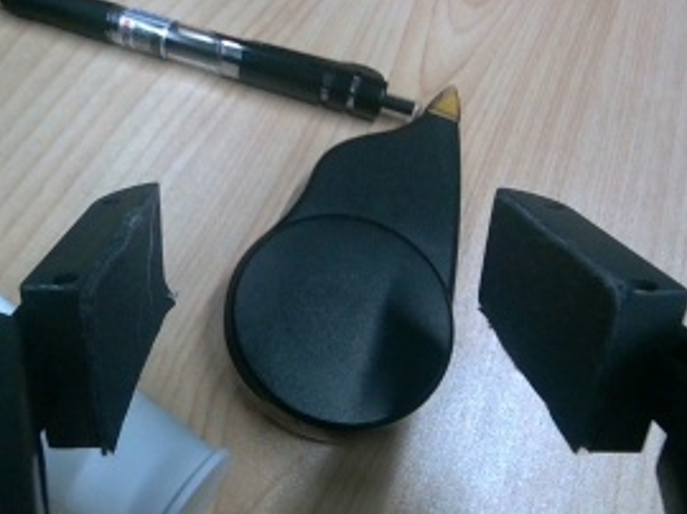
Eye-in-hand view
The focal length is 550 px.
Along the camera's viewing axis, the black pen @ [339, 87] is 15.9 cm out.
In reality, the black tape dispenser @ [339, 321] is 4.7 cm wide.
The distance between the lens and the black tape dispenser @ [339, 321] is 11.6 cm.
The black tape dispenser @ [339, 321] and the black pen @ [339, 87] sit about 7.2 cm from each other.
